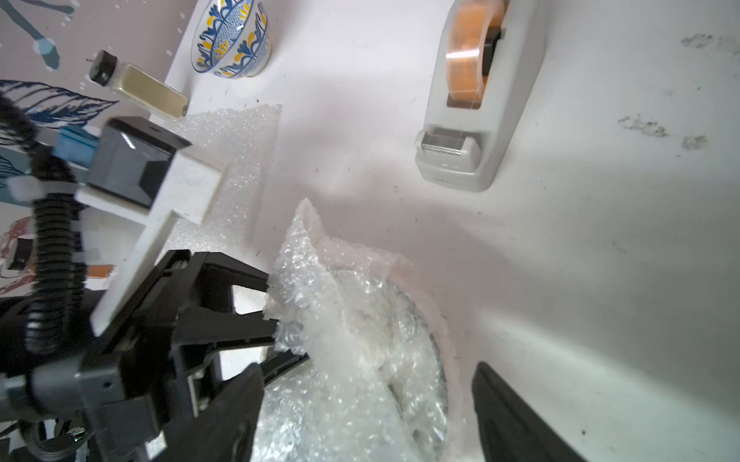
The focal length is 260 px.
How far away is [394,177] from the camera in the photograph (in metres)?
0.216

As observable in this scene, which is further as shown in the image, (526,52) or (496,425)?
(526,52)

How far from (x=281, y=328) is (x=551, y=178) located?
0.601 feet

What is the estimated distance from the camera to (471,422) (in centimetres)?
15.8

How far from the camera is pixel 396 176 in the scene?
215 millimetres

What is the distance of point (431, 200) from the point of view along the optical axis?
19.7 centimetres

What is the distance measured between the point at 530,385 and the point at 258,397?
0.477 feet

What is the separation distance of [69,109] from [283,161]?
0.493 metres

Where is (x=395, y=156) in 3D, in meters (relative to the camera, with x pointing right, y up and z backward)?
(0.024, 0.057, -0.219)

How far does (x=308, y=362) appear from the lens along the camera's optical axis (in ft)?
0.460

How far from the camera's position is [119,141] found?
10.4 cm

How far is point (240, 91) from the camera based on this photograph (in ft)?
1.181

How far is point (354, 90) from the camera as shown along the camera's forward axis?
0.257m

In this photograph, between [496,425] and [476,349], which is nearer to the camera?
[496,425]

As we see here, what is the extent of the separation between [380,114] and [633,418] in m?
0.244

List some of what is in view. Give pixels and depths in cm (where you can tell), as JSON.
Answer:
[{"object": "grey tape dispenser", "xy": [468, 119], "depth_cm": 16.5}, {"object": "blue-and-yellow bowl", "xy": [230, 37]}]

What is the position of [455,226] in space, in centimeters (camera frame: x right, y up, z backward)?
(6.2, 0.1, -18.5)

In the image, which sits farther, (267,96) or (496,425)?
(267,96)
